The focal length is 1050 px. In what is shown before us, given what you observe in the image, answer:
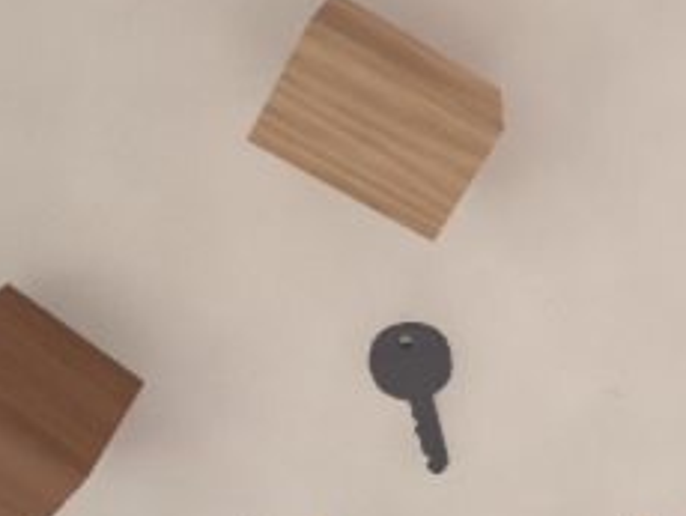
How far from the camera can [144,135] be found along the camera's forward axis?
28.7 centimetres

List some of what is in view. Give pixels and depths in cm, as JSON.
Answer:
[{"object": "block", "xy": [380, 117], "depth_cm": 23.7}, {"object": "key", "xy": [416, 380], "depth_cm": 30.2}]

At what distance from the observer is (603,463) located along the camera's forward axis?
309 millimetres

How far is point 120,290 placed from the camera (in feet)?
1.003

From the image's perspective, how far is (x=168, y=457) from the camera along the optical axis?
0.326 meters

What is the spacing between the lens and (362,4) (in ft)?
0.873

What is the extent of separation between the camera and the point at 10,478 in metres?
0.273

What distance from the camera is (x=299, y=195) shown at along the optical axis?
0.288 metres
